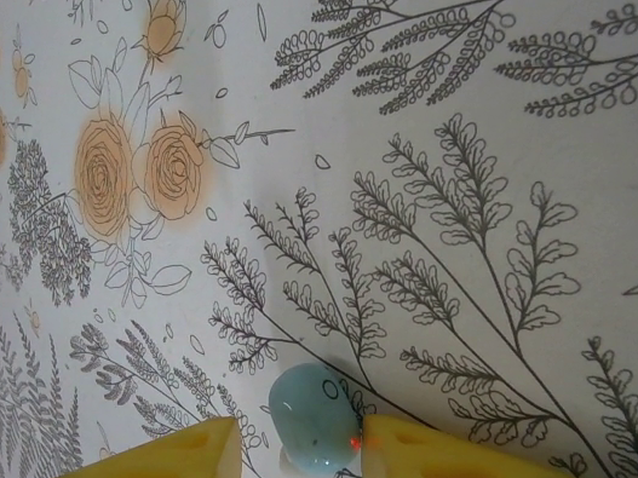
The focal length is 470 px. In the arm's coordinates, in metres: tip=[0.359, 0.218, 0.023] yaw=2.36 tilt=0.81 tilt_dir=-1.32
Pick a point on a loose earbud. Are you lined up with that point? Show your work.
Loose earbud: at (315, 428)
Where the gripper would land if lowered vertically: (302, 438)
Gap right in the image ~ 0.004 m
Gap up in the image ~ 0.002 m
Image right, in the arm's axes = (cos(yaw), sin(yaw)) = (cos(2.36), sin(2.36)) = (-0.710, 0.704)
Image up, in the arm's axes = (-sin(yaw), cos(yaw)) = (-0.704, -0.710)
Move = gap right * image right + gap up * image up = 0.004 * (-0.710, 0.704) + 0.002 * (-0.704, -0.710) = (-0.004, 0.001) m
New position = tip + move = (0.359, 0.218) + (-0.004, 0.001) = (0.355, 0.219) m
Length of the move = sqrt((-0.004)**2 + 0.001**2) = 0.004 m
Lined up (within 0.02 m)? 0.004 < 0.02, so yes
